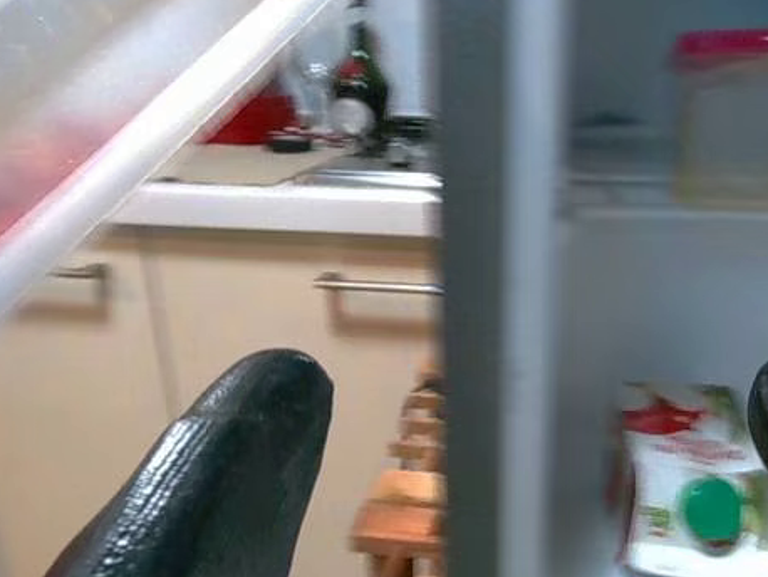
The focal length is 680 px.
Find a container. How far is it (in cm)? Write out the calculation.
Pixel: (753, 84)
Opposite edges: (759, 29), (759, 208)
Size in pixels = 208 - 29 = 179 px
Physical size ~ 8.1 cm
Distance = focal length * physical size / size in pixels = 680 * 8.1 / 179 = 30.8 cm
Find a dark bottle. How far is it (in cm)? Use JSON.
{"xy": [359, 89], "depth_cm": 103.1}
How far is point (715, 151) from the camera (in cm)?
31.5
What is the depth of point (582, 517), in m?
0.355
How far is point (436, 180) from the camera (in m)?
0.221
